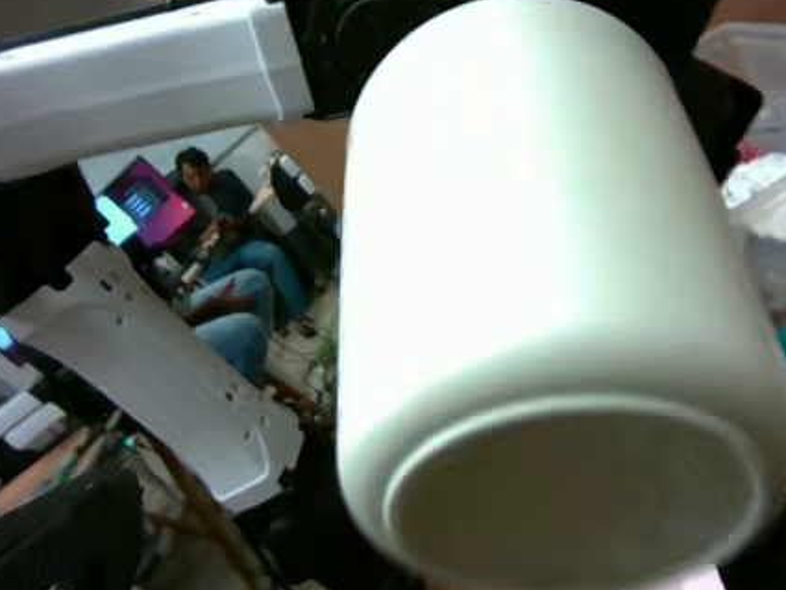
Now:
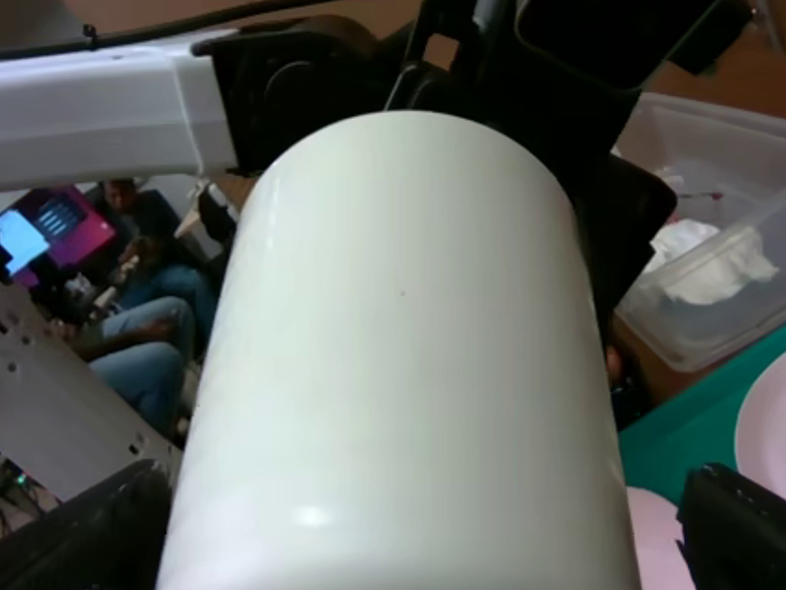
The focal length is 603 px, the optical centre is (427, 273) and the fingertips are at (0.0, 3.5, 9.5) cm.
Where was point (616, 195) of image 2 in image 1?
[696, 100]
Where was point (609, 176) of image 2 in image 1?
[692, 74]
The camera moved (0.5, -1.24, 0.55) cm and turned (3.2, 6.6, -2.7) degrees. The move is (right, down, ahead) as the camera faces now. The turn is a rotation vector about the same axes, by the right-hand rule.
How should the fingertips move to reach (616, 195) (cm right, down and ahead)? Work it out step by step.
Match in image 1: (696, 100)
Lens distortion: small
Corrected for the turn = (696, 100) rotated by (-3.2, -6.6, 2.7) degrees = (620, 153)
Shift in y = 153 - 195 = -42 px
Pixels from centre = 153 - 273 = -120 px
Depth = (focal length * move down - pixels from centre * move ahead) / shift = (603 * (-1.24) - (-120) * 0.55) / (-42) = (-747.72 - (-66)) / (-42) = -681.72 / (-42) = 16.2 cm
Right of the camera = (x - centre x) * depth / focal length = (616 - 427) * 16.2 / 603 = 5.1 cm
Down from the camera = (y - centre y) * depth / focal length = (195 - 273) * 16.2 / 603 = -2.1 cm
Offset = (right, down, depth) - fingertips = (5.1, -2.1, 16.2) - (0.0, 3.5, 9.5) = (5.1, -5.6, 6.7) cm
Is that point where the fingertips would close? no
